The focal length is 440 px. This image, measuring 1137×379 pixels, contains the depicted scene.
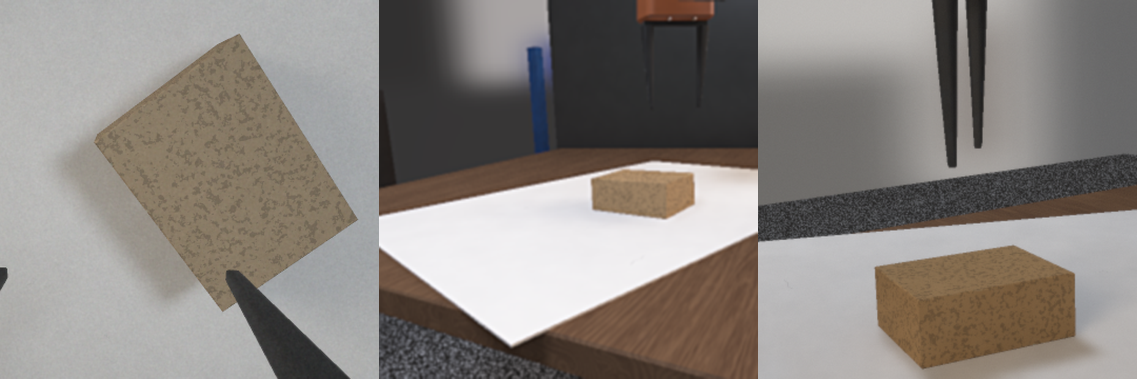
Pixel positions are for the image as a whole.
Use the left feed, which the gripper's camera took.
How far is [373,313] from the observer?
30.0 centimetres

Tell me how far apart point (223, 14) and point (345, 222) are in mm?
128

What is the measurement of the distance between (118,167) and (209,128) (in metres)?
0.047

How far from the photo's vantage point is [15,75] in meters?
0.231

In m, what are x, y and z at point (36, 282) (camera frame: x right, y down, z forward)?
(-0.093, 0.057, 0.258)

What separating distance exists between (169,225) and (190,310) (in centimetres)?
8.5

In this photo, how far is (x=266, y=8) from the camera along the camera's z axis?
24.8cm

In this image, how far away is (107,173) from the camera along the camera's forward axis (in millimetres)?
251

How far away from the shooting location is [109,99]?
0.243 metres

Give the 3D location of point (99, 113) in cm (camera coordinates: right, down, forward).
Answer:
(-5.1, -4.3, 24.4)

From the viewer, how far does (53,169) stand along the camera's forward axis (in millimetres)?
246

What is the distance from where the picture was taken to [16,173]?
0.795 feet

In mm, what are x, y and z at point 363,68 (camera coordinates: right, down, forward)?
(98, -69, 264)

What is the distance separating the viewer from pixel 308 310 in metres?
0.292

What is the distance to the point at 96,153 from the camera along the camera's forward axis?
24.8 cm
